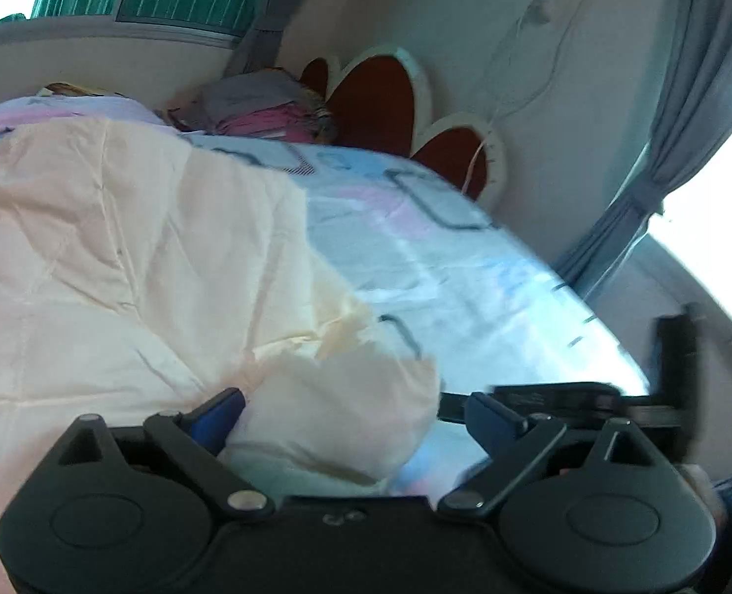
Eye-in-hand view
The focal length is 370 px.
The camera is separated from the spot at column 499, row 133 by 43.6 inches.
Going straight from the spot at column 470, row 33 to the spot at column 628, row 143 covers 28.8 inches.
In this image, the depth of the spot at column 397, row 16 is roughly 54.0 inches.
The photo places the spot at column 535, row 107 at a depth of 39.5 inches.
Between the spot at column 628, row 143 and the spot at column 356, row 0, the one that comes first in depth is the spot at column 628, row 143.
